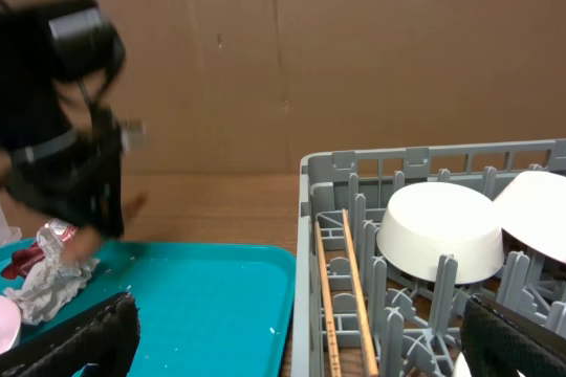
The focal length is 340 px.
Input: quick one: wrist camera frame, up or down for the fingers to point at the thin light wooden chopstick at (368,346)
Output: Down.
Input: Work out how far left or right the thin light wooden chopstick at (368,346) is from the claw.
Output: 5.1cm right.
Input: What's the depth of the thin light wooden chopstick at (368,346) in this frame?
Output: 25.1cm.
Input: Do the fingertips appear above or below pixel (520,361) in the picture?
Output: Above.
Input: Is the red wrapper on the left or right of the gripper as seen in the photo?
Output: Left.
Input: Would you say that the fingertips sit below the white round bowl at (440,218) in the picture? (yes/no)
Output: Yes.
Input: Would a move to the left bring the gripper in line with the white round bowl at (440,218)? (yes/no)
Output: No.
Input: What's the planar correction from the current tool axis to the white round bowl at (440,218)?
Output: 12.3cm right, then 7.7cm down.
